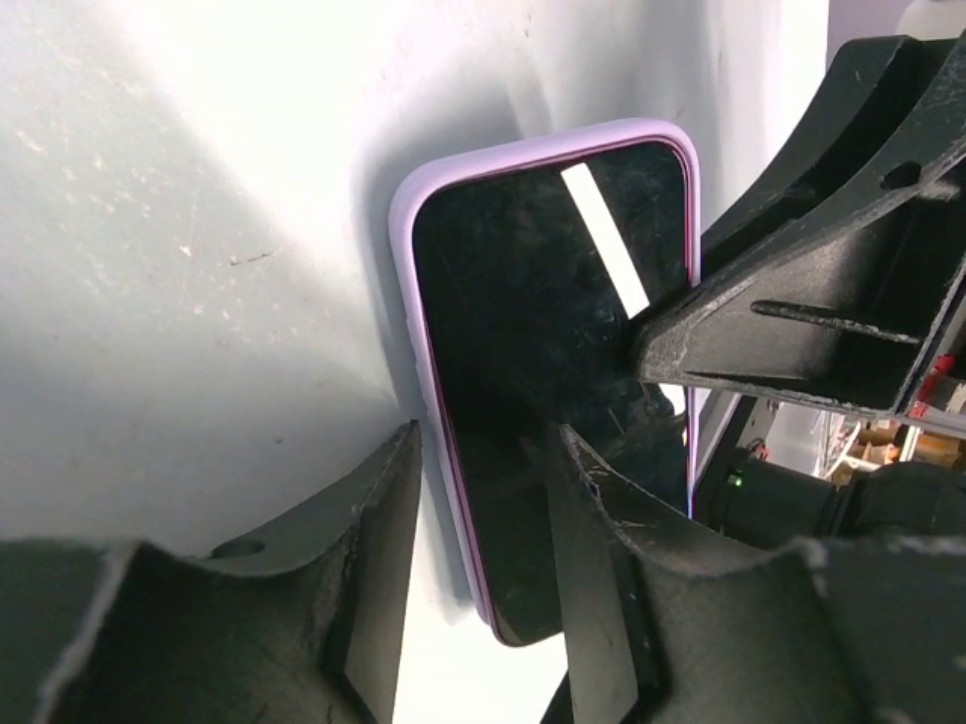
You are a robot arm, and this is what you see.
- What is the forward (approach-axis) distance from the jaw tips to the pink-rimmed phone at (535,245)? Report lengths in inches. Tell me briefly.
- 1.0 inches ahead.
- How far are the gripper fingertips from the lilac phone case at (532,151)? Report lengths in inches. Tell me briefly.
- I estimate 2.7 inches.
